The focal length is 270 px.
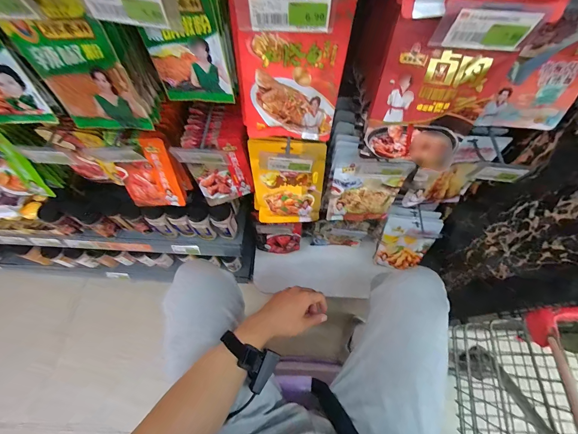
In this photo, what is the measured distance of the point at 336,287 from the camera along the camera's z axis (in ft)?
3.385

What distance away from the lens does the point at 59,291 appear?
0.975 metres

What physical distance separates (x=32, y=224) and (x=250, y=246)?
23.64 inches

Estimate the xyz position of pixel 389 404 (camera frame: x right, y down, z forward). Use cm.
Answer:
(16.6, 31.1, 44.9)

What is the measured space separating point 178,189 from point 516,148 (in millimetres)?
743

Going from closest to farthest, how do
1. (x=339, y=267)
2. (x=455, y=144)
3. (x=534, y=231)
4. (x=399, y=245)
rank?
(x=455, y=144), (x=534, y=231), (x=399, y=245), (x=339, y=267)

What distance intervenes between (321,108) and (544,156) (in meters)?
0.437

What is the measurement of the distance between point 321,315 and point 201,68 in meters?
0.482

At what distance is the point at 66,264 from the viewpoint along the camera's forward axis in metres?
0.909

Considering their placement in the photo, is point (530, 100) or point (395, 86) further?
point (530, 100)

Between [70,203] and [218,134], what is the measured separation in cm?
47.4

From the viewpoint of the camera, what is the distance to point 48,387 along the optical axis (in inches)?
37.31

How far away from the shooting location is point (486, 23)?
0.891 feet

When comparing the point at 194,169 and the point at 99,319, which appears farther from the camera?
the point at 99,319

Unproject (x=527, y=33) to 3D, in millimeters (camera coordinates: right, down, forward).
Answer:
(248, -190, 277)

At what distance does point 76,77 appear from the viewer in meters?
0.439

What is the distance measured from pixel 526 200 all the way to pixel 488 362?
357mm

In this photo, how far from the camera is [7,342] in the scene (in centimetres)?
95.6

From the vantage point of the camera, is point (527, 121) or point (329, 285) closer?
point (527, 121)

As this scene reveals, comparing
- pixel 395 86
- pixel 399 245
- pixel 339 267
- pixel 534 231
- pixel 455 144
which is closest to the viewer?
pixel 395 86

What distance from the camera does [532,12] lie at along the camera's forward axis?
26.1cm

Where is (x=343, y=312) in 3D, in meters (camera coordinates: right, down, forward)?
(0.222, 0.391, 1.113)

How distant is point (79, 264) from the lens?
0.915 meters
